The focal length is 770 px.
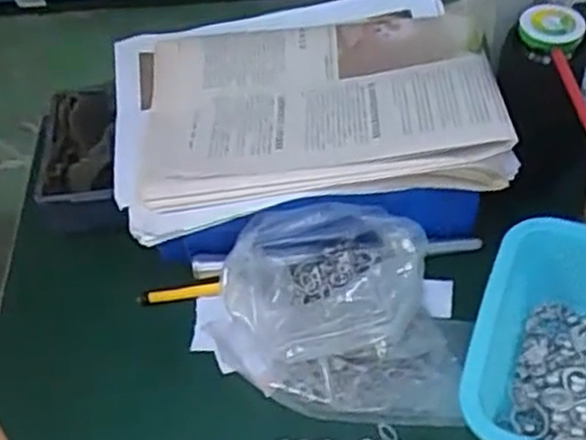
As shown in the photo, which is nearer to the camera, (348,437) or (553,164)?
(348,437)

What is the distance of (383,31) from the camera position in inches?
26.68

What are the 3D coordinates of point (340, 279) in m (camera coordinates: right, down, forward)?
(0.038, 0.046, 0.606)

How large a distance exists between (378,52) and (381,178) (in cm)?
15.5

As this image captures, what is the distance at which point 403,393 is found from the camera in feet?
1.868

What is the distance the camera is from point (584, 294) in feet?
1.938

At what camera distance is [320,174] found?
0.569 meters

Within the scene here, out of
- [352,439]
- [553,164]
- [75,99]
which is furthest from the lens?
[75,99]

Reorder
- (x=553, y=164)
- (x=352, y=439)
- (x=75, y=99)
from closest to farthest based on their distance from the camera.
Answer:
(x=352, y=439) < (x=553, y=164) < (x=75, y=99)

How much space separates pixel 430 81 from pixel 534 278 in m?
0.175

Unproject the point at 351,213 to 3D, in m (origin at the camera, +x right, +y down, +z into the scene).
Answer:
(0.046, -0.005, 0.602)

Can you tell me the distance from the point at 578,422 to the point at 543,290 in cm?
10.5

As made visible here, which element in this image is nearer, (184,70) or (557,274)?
(557,274)

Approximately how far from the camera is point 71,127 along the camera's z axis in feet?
2.343

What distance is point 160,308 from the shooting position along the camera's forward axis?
2.112 ft

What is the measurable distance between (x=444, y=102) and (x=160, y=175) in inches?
8.89

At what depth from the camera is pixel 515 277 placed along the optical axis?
583mm

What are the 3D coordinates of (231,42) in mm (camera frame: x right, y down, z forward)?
(-55, -161, 702)

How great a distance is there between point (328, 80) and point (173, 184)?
0.536 feet

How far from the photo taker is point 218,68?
0.684 meters

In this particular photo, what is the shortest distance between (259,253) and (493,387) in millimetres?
205

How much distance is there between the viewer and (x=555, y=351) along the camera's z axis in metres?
0.575
